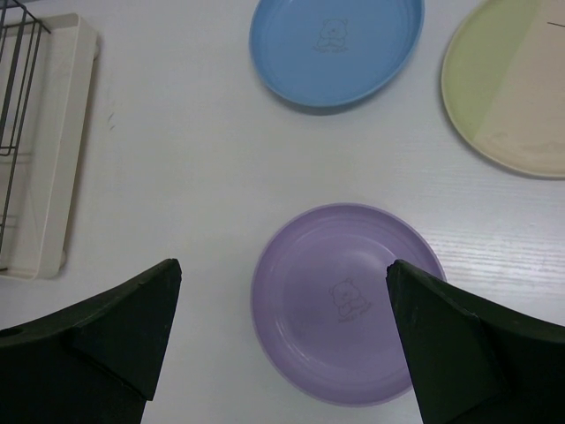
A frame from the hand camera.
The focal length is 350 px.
Distance from the claw tips to the faintly line-marked lavender plate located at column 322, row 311 is estimated at 236mm.
